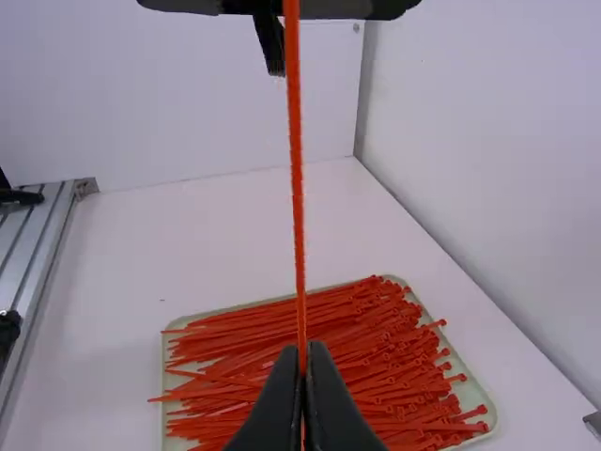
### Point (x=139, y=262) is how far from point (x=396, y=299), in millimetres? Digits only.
433

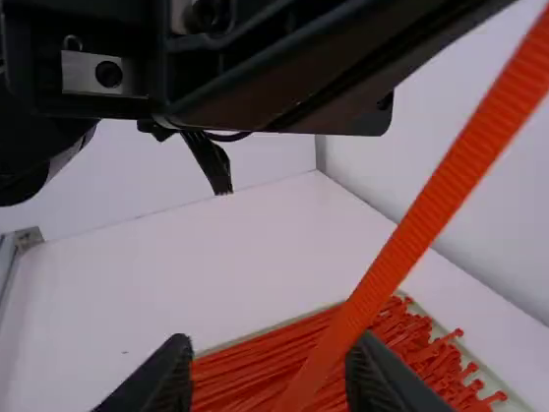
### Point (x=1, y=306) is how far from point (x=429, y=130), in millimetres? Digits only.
716

